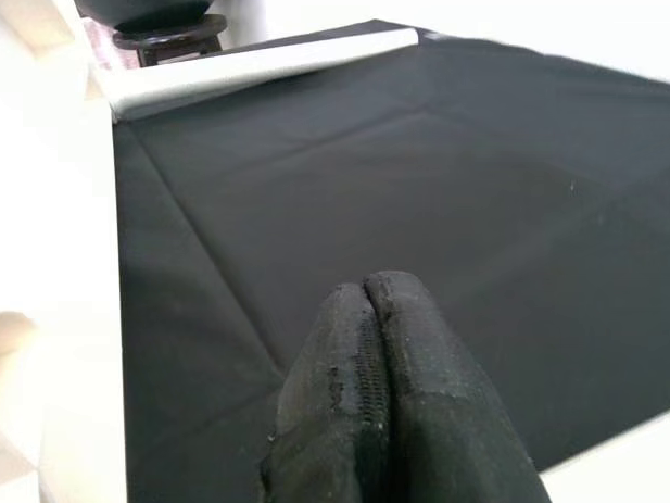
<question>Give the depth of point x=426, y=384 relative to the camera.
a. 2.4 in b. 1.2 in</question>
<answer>a. 2.4 in</answer>
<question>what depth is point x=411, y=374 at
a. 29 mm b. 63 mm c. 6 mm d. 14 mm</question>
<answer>b. 63 mm</answer>
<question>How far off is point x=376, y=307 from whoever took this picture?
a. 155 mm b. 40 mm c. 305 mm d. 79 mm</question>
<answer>d. 79 mm</answer>
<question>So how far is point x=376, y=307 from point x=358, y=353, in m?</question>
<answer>0.014 m</answer>
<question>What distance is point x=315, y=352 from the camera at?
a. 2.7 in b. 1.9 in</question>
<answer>a. 2.7 in</answer>
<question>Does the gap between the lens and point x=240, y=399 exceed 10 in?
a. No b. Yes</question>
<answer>a. No</answer>
